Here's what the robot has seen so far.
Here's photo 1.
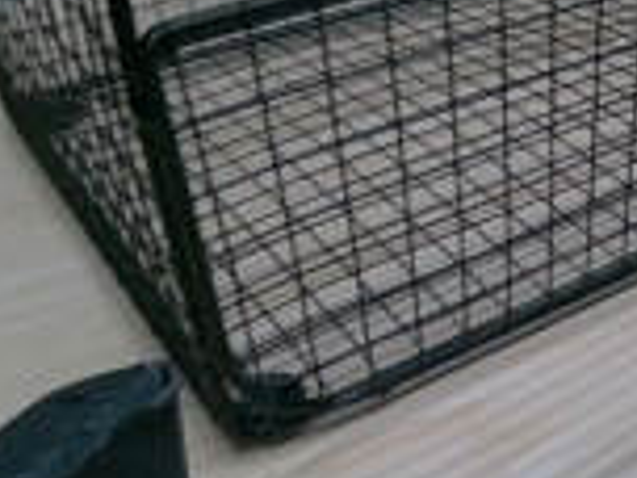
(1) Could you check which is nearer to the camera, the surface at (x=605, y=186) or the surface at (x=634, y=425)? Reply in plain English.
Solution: The nearer one is the surface at (x=634, y=425).
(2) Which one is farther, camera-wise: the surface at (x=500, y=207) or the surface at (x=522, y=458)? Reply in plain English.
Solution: That's the surface at (x=500, y=207).
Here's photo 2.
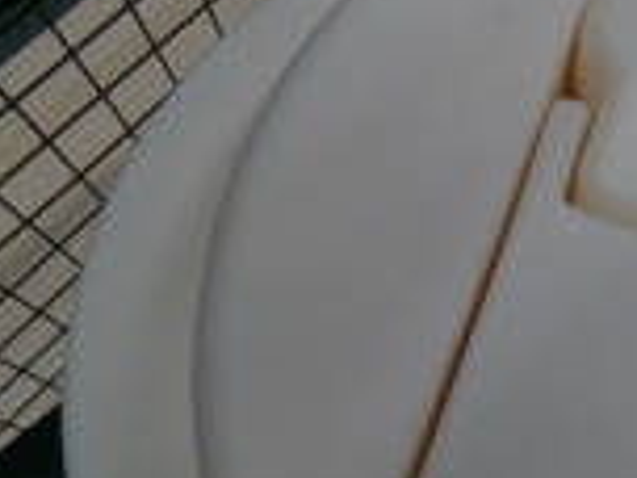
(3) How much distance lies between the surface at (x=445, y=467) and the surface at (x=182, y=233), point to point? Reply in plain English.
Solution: About 2.8 cm, straight-line.
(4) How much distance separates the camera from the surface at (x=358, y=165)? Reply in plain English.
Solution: Estimated at 6.3 cm.
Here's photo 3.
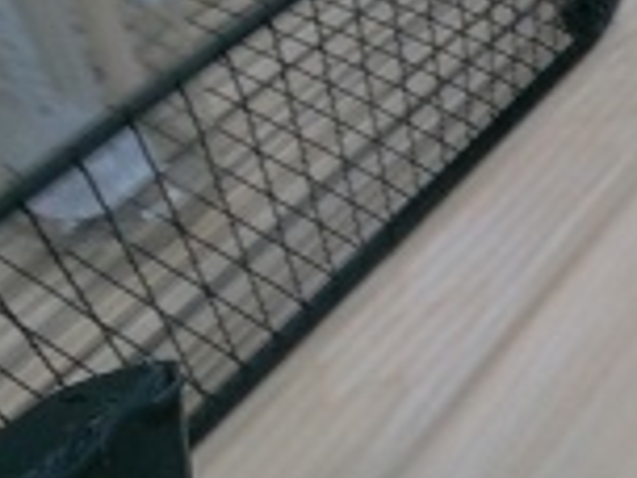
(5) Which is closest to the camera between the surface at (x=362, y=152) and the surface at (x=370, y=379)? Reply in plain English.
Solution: The surface at (x=370, y=379).
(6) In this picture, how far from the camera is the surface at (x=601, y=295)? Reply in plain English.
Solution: That's 27.1 cm.
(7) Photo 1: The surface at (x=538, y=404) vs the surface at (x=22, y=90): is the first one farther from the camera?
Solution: No.
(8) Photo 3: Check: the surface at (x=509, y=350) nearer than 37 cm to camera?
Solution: Yes.
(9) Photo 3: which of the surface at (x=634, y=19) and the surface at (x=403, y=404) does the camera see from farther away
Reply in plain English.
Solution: The surface at (x=634, y=19) is the more distant one.
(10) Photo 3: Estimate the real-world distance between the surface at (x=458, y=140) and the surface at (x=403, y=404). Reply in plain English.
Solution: 10.6 cm
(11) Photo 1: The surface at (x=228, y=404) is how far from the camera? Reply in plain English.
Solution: The depth is 20.7 cm.
